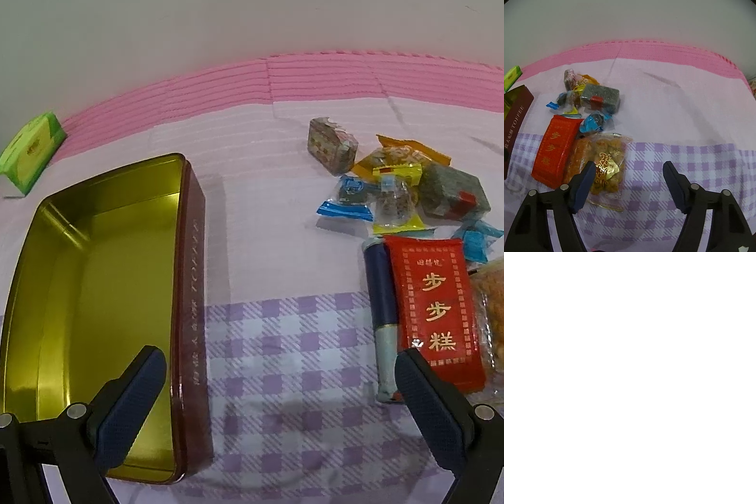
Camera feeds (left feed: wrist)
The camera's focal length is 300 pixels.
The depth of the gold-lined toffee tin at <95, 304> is 9.0 in.
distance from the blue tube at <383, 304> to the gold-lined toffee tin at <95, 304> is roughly 9.0 in
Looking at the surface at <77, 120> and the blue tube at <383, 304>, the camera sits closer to the blue tube at <383, 304>.
